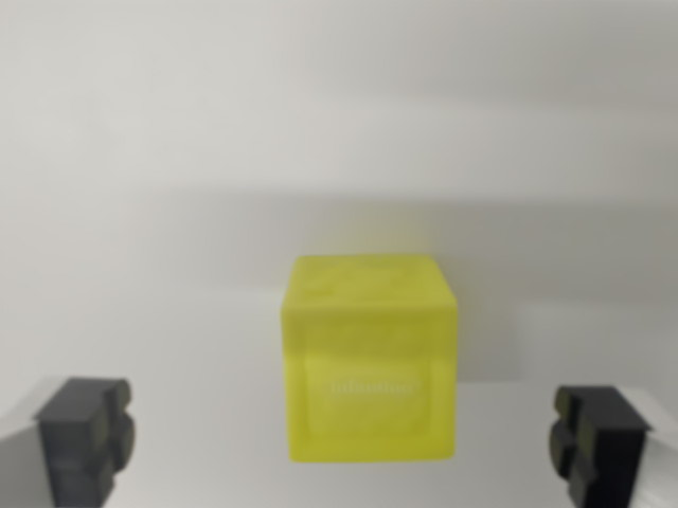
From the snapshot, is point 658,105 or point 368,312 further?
point 658,105

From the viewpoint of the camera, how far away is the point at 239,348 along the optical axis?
0.715ft

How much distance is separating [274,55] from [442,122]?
6.3cm

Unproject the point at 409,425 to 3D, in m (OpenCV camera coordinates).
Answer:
(0.020, 0.055, 0.172)

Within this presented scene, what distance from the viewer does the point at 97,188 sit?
0.202 metres

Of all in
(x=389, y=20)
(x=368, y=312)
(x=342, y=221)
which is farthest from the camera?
(x=342, y=221)

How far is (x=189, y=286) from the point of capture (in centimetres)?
21.2

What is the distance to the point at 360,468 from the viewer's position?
0.754 feet

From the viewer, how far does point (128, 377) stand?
8.74 inches

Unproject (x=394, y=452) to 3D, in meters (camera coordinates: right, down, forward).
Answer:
(0.015, 0.064, 0.175)

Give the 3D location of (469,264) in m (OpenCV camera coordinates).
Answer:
(0.047, 0.003, 0.207)

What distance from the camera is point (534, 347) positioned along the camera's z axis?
0.215m

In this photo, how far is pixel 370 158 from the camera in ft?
0.645

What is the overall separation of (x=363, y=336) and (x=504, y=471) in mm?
113

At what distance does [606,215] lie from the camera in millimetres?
200

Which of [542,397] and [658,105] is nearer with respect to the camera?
[658,105]

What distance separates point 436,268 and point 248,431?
108mm

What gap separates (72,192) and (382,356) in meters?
0.132

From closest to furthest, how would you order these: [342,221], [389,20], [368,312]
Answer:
[368,312]
[389,20]
[342,221]

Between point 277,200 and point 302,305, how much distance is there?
54 mm

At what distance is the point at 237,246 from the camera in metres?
0.207

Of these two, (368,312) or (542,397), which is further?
(542,397)
